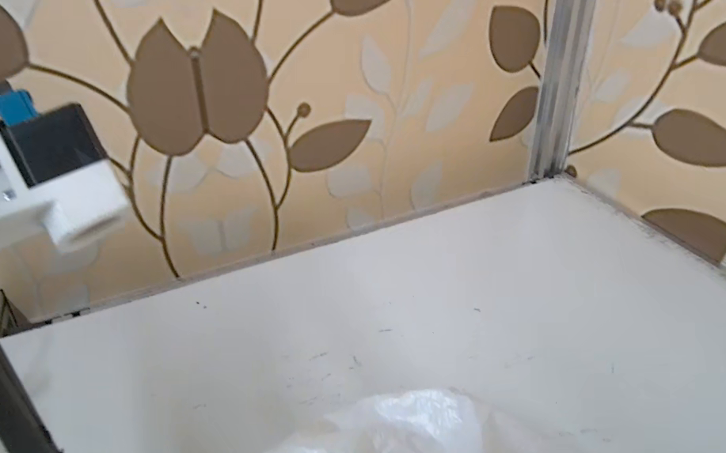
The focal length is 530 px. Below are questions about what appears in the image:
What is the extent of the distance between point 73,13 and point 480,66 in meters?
0.475

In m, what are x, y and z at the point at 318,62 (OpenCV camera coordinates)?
(-0.053, -0.173, 0.591)

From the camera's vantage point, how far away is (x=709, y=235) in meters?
0.629

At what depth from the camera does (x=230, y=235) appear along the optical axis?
643 mm

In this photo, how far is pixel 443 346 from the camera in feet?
1.636

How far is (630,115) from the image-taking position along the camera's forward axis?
2.231 feet

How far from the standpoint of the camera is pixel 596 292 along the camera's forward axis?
0.564 m

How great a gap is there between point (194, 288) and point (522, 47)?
491 mm

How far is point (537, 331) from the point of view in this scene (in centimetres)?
51.8

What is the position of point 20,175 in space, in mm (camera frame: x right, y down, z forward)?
(-126, -18, 178)

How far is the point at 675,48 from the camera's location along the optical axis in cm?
61.5

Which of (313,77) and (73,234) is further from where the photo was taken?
(313,77)

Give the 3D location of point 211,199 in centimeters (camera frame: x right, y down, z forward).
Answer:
(-18.1, -3.0, 61.0)

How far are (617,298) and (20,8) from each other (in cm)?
61.5

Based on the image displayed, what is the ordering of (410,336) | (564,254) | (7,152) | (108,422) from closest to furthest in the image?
1. (7,152)
2. (108,422)
3. (410,336)
4. (564,254)

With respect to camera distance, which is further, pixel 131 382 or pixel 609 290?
pixel 609 290

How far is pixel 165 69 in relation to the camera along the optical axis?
518 millimetres

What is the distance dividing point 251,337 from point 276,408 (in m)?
0.083

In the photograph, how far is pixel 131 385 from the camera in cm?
44.3

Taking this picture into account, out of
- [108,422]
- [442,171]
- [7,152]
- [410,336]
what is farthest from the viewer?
[442,171]

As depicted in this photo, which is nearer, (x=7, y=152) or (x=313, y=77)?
(x=7, y=152)

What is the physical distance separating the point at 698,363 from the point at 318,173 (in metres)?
0.403

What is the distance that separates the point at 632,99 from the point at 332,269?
1.309 ft
